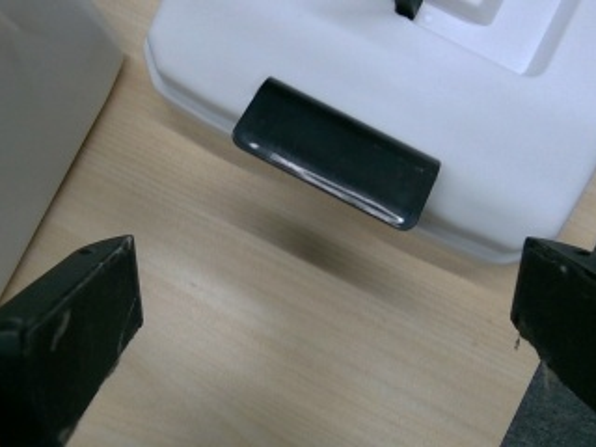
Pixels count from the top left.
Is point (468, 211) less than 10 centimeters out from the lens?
No
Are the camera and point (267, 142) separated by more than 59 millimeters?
Yes
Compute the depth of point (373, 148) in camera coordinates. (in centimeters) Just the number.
13.5
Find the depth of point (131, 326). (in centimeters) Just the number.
8.8
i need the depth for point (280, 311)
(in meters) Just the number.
0.172
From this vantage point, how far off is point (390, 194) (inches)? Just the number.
5.2
